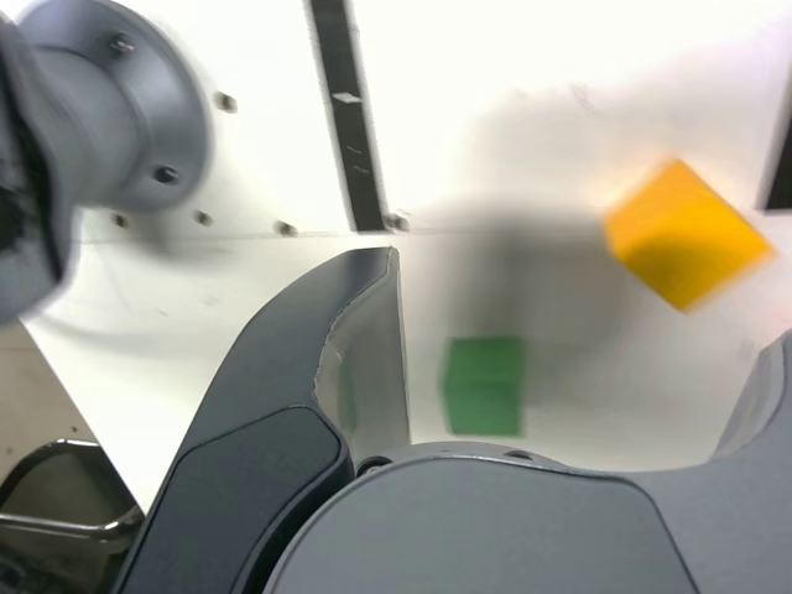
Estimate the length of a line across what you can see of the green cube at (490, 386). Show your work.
Real size: about 4.0 cm
Edge pixels: (441, 386), (521, 386)
Size in the image = 521 - 441 = 80 px
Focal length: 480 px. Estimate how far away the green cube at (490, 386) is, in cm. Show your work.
Depth = focal length * real size / size in the image = 480 * 4.0 / 80 = 24.0 cm
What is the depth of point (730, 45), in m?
0.18
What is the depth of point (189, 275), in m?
0.30
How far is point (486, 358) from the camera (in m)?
0.26
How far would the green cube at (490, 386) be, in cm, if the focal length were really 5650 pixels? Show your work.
Depth = focal length * real size / size in the image = 5650 * 4.0 / 80 = 282.5 cm
